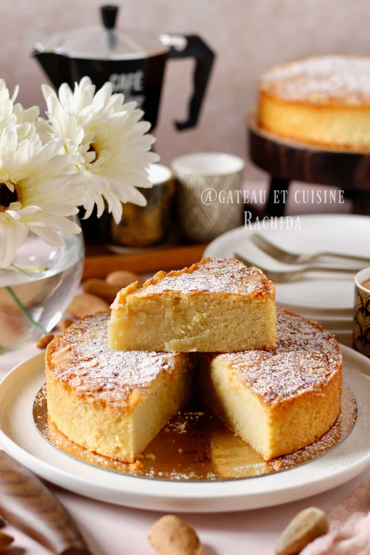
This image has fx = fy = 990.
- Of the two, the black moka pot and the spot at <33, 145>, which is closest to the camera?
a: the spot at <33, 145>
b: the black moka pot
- a
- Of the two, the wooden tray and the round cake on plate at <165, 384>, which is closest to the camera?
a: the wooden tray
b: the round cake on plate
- b
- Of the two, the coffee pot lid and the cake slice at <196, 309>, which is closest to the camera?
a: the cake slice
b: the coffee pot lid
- a
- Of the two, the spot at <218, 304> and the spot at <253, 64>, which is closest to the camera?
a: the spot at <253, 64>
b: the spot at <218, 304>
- b
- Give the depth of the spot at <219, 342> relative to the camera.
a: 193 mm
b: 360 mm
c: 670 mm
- c
